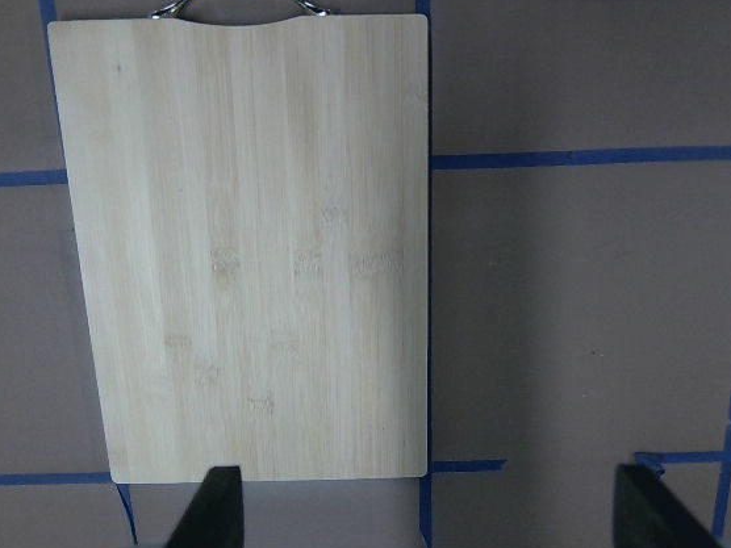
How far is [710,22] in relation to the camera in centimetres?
39.0

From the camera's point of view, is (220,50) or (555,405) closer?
(220,50)

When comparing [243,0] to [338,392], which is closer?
[243,0]

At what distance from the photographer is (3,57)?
0.401 m

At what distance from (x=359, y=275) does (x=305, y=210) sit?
58 mm

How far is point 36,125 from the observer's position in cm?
41.3

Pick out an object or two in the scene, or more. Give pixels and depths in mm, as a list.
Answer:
- board (249, 235): 419 mm

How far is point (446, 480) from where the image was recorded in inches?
19.05

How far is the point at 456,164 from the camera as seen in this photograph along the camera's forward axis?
1.369ft

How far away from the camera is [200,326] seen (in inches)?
17.22

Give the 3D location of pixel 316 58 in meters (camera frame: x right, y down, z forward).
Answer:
(-0.032, -0.138, 0.390)

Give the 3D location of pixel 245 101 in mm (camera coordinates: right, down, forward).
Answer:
(-78, -112, 397)

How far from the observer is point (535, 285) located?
0.440 m

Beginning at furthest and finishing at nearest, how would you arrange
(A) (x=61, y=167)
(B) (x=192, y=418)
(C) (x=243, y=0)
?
(B) (x=192, y=418) → (A) (x=61, y=167) → (C) (x=243, y=0)

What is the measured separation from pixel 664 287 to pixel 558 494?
0.607 ft

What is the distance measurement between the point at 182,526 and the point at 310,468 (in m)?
0.362

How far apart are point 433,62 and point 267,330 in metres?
0.217

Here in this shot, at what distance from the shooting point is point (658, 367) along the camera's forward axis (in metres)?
0.456
